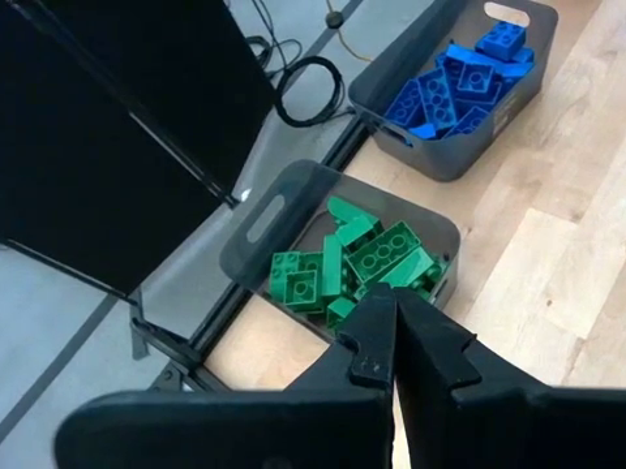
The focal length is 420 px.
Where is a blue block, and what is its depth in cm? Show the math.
Location: (434, 89)
Edges: (430, 71), (444, 128)
Apparent size = sqrt((444 - 430)^2 + (128 - 71)^2) = 59 px
Physical size: about 6.7 cm
Depth = focal length * physical size / apparent size = 420 * 6.7 / 59 = 47.7 cm
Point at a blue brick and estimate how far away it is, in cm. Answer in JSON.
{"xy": [406, 115], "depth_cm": 47.8}
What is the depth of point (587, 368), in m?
0.34
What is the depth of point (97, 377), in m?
1.52
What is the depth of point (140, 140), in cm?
130.2
